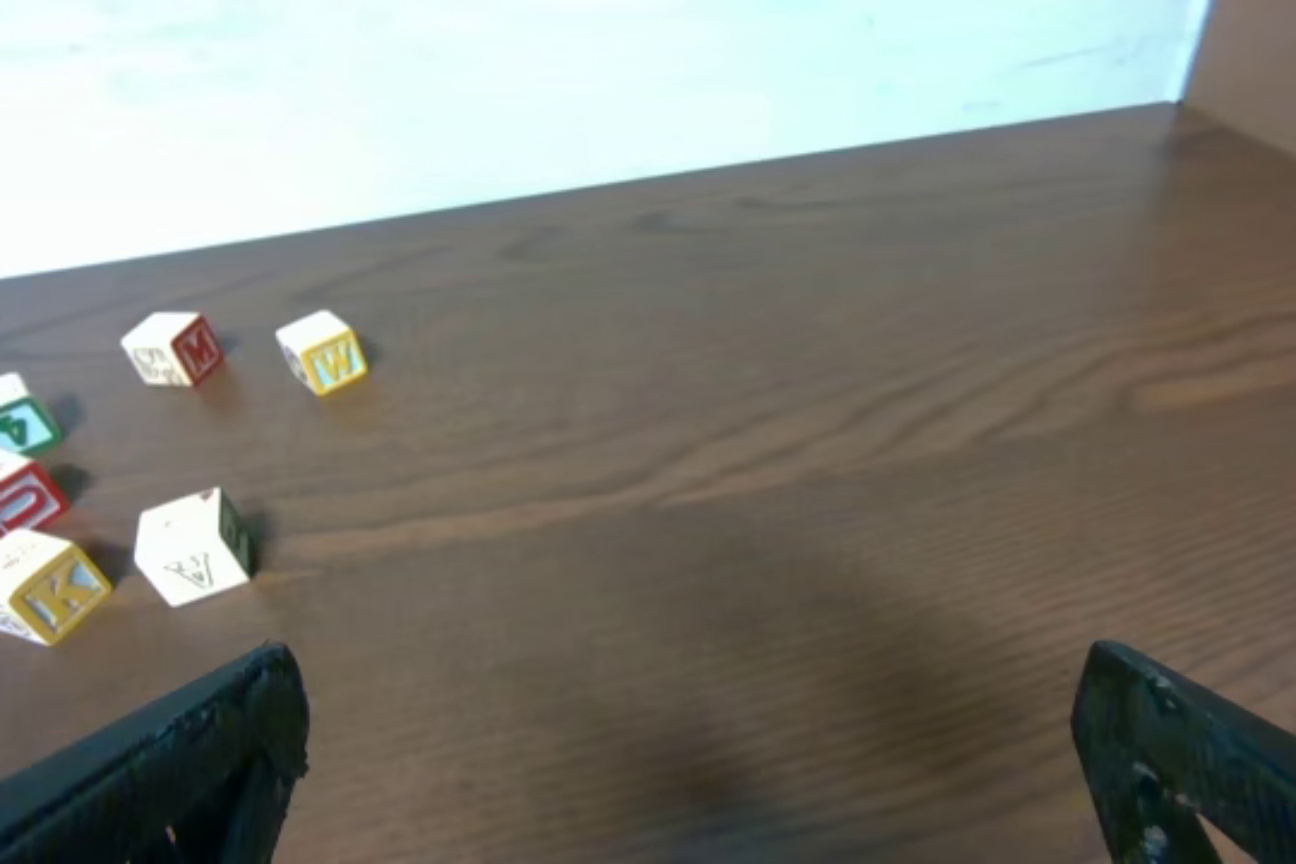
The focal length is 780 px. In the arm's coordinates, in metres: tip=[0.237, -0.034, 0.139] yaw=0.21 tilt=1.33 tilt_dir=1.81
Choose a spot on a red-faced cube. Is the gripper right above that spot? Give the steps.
Red-faced cube: pixel (10, 495)
Where the gripper would land: below the image
Offset right in the image: about -0.307 m
Offset up in the image: about 0.190 m
Image right, in the arm's axes = (cos(yaw), sin(yaw)) = (cos(0.21), sin(0.21)) = (0.978, 0.208)
Image up, in the arm's axes = (-sin(yaw), cos(yaw)) = (-0.208, 0.978)
Move = offset right * image right + offset up * image up = -0.307 * (0.978, 0.208) + 0.190 * (-0.208, 0.978) = (-0.340, 0.122) m
Goal = tip + move = (0.237, -0.034) + (-0.340, 0.122) = (-0.103, 0.088) m
Length of the move = sqrt((-0.340)^2 + 0.122^2) = 0.361 m
Lined up (within 0.02 m)? 0.361 >= 0.02, so no
